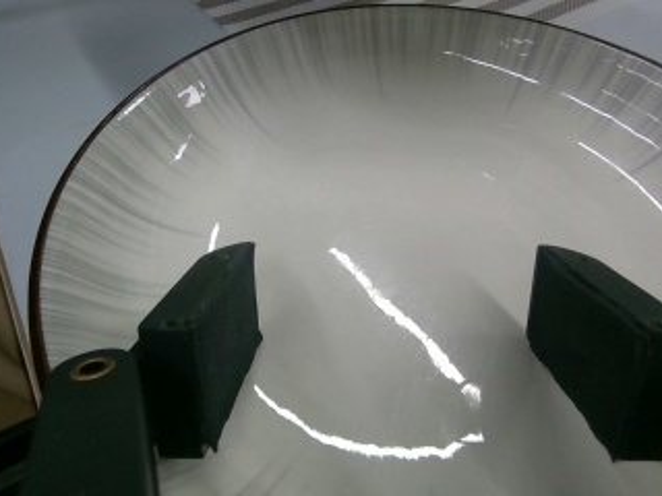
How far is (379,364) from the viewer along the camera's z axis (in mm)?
108

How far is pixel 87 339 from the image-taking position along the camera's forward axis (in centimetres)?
9.0

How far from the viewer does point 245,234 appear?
0.132m

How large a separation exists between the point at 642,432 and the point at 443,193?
0.091 metres

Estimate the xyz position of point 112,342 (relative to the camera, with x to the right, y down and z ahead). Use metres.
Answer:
(-0.045, 0.019, 0.095)

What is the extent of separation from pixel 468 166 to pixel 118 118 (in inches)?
4.15

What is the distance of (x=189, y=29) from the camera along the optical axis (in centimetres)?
23.3

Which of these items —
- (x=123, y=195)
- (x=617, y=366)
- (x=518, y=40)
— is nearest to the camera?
(x=617, y=366)

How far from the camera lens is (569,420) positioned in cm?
9.7

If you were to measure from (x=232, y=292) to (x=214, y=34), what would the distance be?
0.639 feet

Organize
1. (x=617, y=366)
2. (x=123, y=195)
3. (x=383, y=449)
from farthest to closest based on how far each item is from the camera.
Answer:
(x=123, y=195)
(x=383, y=449)
(x=617, y=366)

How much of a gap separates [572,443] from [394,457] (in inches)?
1.53

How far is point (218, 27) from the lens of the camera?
23.4 centimetres

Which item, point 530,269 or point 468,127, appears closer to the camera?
point 530,269

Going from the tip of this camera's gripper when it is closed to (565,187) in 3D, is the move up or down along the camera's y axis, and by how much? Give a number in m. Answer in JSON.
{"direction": "up", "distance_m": 0.026}

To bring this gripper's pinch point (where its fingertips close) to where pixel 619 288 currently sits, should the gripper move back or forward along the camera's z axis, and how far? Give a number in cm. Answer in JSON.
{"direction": "back", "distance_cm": 4.1}

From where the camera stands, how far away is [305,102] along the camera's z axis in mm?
158

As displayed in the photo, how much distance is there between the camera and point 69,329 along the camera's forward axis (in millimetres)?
88

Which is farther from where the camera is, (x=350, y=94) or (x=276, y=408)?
(x=350, y=94)

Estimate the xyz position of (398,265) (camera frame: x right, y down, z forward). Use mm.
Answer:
(19, 5, 126)

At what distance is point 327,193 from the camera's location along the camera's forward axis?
14.2cm

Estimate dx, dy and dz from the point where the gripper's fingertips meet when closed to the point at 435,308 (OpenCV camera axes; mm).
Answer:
(12, 10, 5)

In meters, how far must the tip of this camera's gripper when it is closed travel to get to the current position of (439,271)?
0.020

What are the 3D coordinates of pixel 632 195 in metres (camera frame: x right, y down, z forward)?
(0.092, -0.016, 0.132)

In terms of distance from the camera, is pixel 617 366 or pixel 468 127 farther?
pixel 468 127

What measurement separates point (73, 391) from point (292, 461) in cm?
5.1

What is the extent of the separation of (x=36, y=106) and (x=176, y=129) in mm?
99
